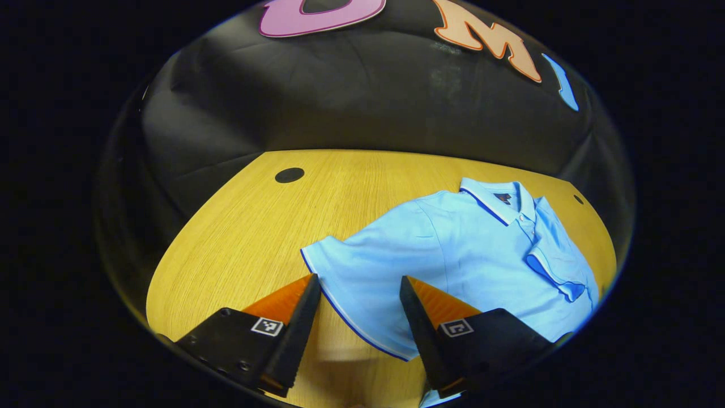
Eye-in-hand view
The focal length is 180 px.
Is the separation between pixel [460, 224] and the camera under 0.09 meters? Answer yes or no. no
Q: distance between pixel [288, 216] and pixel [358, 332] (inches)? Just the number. 6.3
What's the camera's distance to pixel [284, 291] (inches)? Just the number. 4.3
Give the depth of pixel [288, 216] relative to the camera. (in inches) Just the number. 8.0
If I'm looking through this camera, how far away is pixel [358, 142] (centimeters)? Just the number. 35.3
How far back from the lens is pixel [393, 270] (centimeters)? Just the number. 15.4
